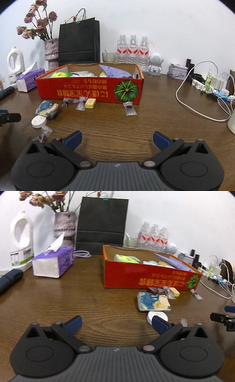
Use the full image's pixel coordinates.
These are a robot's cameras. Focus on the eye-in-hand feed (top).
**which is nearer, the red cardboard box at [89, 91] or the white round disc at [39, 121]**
white round disc

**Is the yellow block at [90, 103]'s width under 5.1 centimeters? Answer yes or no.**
Yes.

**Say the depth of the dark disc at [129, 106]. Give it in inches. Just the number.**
10.5

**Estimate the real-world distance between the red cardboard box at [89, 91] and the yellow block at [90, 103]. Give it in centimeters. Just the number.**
3.4

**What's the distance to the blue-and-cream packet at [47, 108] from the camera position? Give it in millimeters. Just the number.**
223

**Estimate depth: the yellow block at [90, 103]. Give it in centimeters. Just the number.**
26.6

